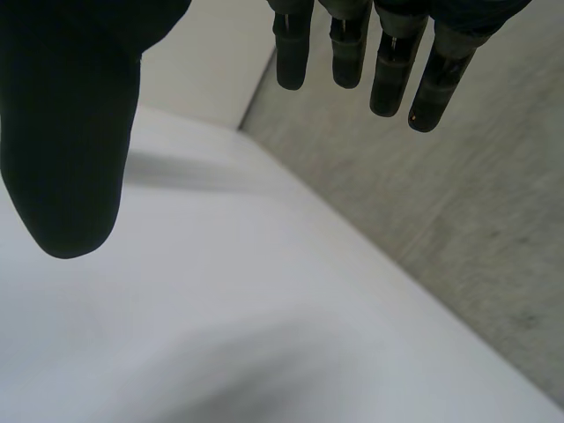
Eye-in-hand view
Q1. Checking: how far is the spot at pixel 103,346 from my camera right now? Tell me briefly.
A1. Depth: 10.8 inches.

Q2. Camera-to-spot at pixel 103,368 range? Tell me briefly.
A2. It's roughly 10.2 inches from the lens.

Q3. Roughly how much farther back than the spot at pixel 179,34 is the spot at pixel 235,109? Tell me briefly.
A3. Just about 7.9 inches.

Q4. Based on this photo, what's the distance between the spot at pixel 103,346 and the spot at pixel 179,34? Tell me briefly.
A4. Just about 27.0 inches.

